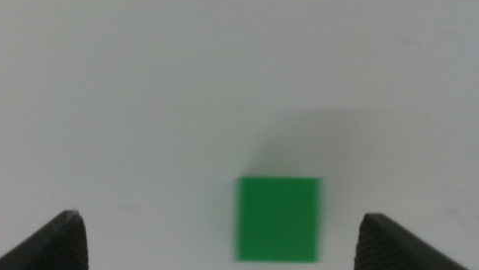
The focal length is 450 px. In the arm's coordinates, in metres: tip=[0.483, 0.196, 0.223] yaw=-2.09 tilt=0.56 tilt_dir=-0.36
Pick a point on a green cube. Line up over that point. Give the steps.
Green cube: pixel (278, 219)
Spot straight below the gripper: (234, 224)
Offset right in the image ≈ 0.027 m
Offset up in the image ≈ 0.005 m
Image right, in the arm's axes = (cos(yaw), sin(yaw)) = (cos(-2.09), sin(-2.09)) = (-0.496, -0.868)
Image up, in the arm's axes = (-sin(yaw), cos(yaw)) = (0.868, -0.496)
Move = offset right × image right + offset up × image up = 0.027 × (-0.496, -0.868) + 0.005 × (0.868, -0.496) = (-0.009, -0.026) m
Goal = tip + move = (0.483, 0.196) + (-0.009, -0.026) = (0.474, 0.170) m
Distance to move = √((-0.009)² + (-0.026)²) = 0.028 m
Lined up before moving (within 0.02 m)? 0.028 ≥ 0.02, so no
